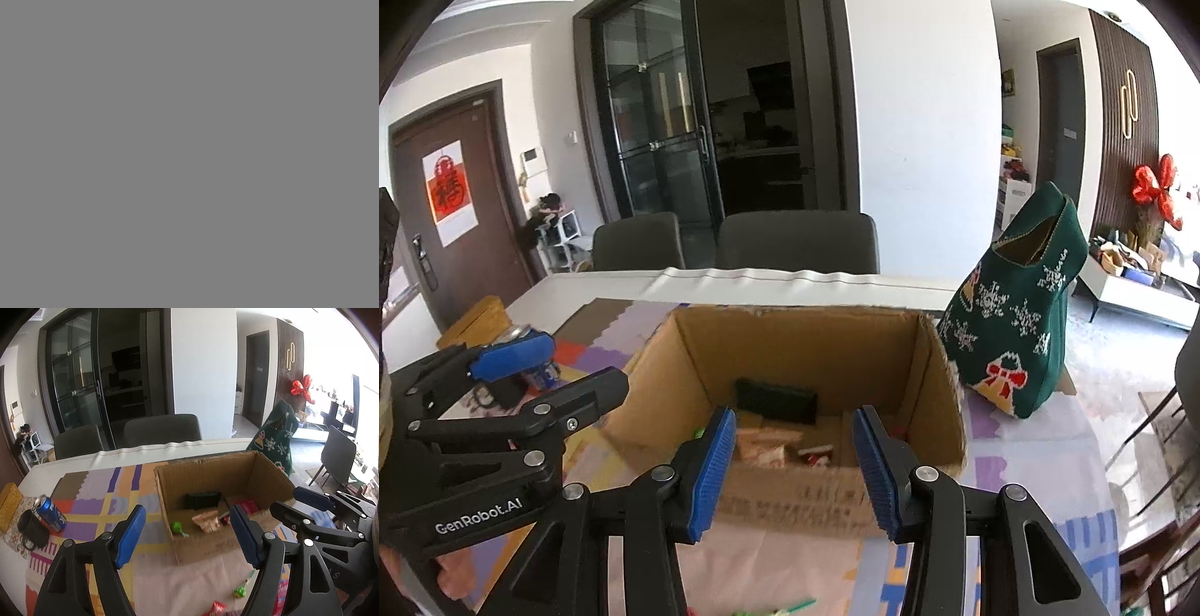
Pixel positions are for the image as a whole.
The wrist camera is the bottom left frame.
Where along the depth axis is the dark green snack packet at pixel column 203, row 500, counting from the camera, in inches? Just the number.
13.0
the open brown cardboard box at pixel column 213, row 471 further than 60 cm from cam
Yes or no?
No.
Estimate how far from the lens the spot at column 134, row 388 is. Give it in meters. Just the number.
2.647
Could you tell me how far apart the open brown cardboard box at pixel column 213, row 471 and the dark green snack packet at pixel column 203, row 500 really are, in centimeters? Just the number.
7.6
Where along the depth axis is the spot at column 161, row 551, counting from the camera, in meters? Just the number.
0.274
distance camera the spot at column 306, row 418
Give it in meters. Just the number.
1.860
